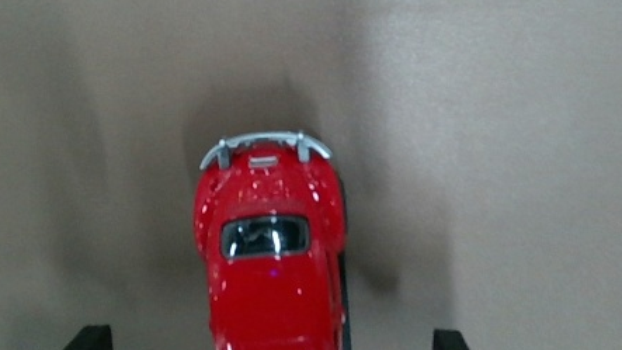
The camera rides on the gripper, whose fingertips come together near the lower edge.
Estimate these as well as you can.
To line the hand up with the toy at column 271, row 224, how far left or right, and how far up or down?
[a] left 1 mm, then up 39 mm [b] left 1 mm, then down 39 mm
[a] left 1 mm, then up 39 mm
